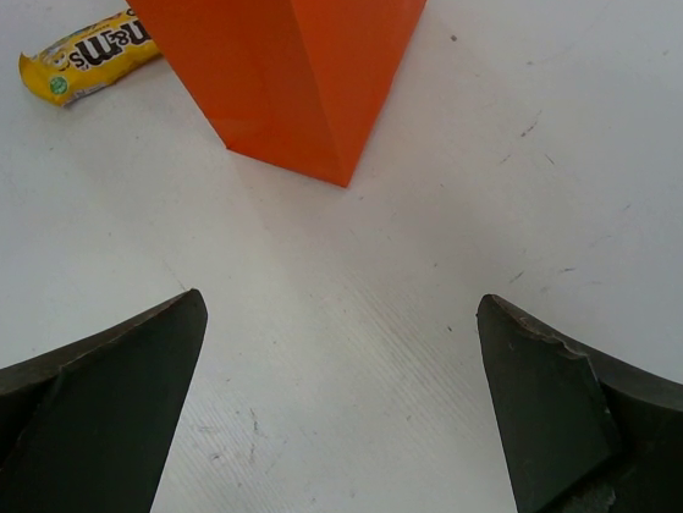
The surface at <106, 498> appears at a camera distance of 96 mm.
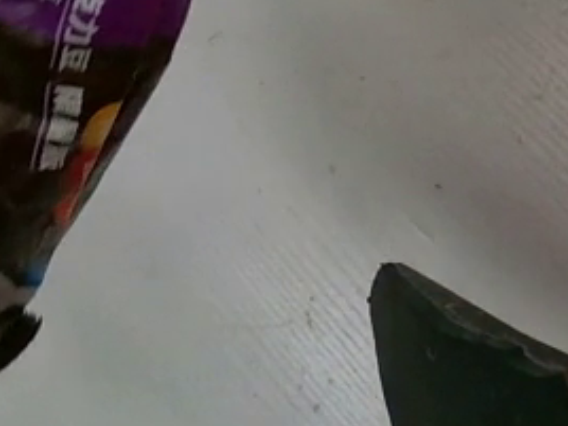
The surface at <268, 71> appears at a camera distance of 311 mm.
